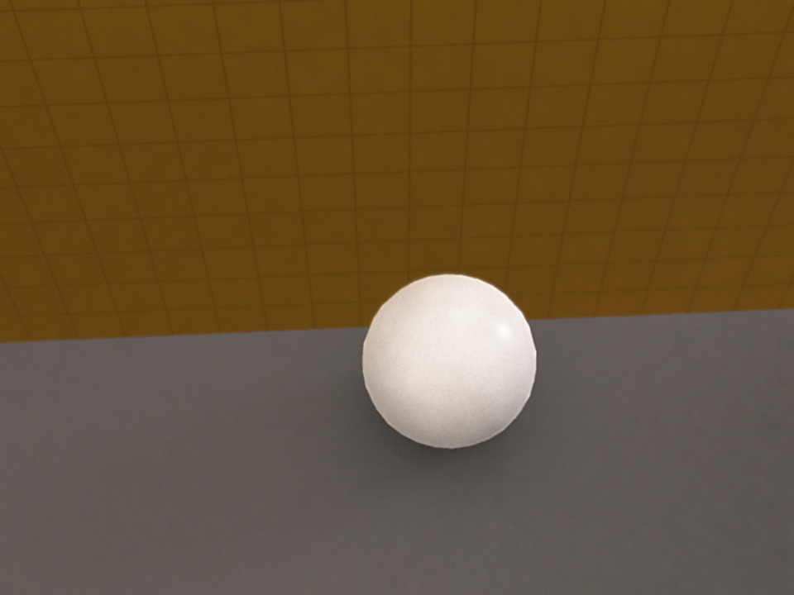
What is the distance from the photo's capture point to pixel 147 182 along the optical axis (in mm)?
920

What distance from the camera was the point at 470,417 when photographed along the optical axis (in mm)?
394

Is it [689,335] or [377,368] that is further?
[689,335]

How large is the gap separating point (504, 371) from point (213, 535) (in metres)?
0.118

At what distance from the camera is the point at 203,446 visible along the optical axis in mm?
434

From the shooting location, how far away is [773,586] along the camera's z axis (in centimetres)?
40.2

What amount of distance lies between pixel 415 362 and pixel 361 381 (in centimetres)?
6.3

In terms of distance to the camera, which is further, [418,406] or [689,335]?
[689,335]

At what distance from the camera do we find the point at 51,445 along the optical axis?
434 mm

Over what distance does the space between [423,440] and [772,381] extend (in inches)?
5.58

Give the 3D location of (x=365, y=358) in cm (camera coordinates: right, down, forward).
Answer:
(-1.1, 2.1, 41.1)

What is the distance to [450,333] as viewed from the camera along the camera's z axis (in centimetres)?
39.0

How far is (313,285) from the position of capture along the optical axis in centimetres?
104.3

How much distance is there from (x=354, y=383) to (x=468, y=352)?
74 millimetres

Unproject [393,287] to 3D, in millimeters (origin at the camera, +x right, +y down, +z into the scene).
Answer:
(-3, -9, 1051)

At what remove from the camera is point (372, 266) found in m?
1.024

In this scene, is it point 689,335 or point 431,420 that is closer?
point 431,420
